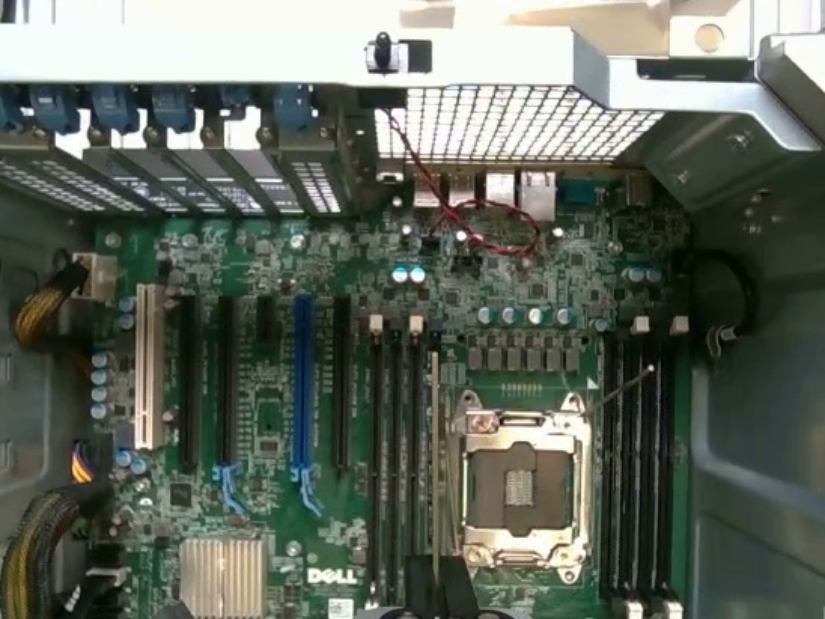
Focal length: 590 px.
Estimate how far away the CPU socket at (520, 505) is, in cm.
31.6
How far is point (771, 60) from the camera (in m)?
0.18
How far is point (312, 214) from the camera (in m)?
0.32
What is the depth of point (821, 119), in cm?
17.7
